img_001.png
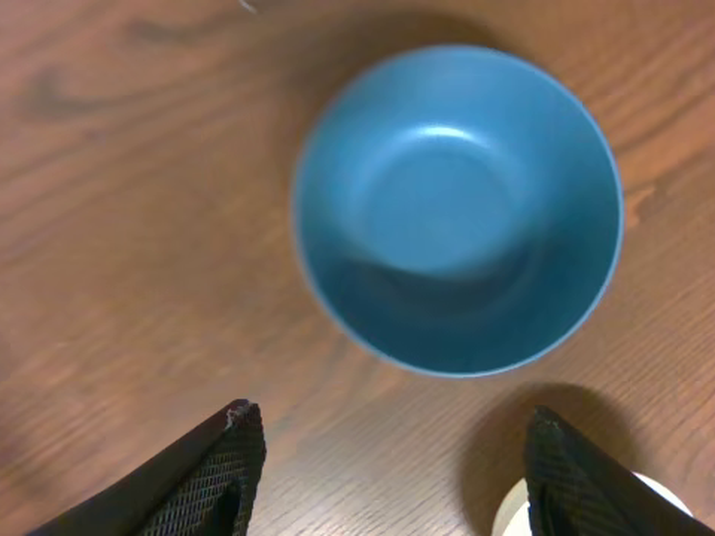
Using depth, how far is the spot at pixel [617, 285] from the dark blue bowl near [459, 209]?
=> 0.113 m.
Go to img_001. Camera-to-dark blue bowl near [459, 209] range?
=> 0.303 m.
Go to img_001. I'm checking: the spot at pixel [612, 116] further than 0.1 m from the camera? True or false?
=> True.
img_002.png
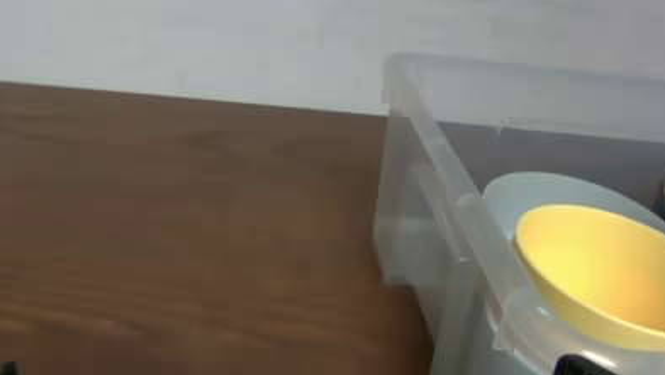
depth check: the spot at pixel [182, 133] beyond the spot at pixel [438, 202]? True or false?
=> True.
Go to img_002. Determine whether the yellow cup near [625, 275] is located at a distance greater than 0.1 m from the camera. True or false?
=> True.
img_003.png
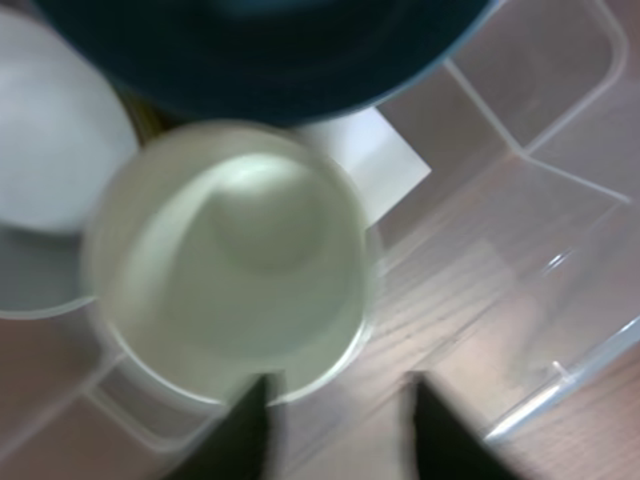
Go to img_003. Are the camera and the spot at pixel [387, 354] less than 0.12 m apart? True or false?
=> False.
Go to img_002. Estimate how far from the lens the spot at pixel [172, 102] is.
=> 0.584 m.
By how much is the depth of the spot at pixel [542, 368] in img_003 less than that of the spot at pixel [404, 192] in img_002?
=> 0.089 m.
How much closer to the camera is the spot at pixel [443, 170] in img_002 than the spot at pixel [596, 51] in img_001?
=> 0.055 m.
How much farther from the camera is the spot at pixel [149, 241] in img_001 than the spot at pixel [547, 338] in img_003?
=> 0.051 m.
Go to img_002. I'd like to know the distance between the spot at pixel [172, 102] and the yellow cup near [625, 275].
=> 0.469 m.
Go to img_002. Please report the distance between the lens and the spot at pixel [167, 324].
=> 0.319 m.
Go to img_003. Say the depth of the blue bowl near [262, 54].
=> 0.193 m.
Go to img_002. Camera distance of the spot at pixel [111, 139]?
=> 0.497 m.
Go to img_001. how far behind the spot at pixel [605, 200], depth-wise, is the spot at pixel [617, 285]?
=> 0.056 m.
